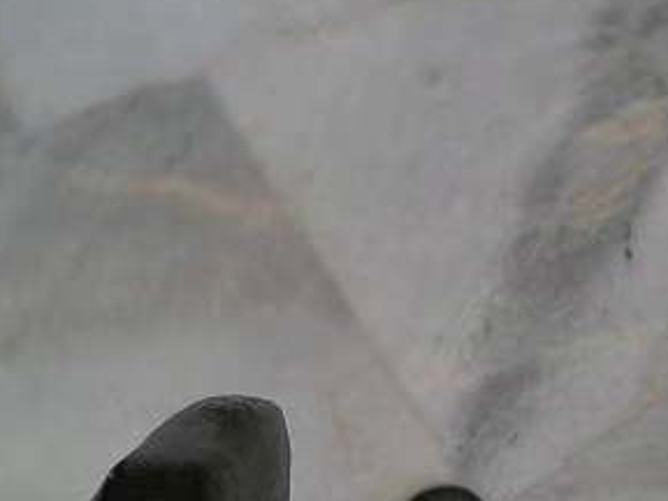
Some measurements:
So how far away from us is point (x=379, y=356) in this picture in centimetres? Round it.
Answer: 63 centimetres.
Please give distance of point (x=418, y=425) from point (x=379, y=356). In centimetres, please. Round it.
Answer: 5 centimetres.
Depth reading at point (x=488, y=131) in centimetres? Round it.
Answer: 65 centimetres.
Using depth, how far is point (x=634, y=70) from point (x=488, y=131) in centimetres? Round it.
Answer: 11 centimetres.
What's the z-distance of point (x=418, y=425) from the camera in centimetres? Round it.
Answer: 62 centimetres.
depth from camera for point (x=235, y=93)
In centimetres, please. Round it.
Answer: 68 centimetres.
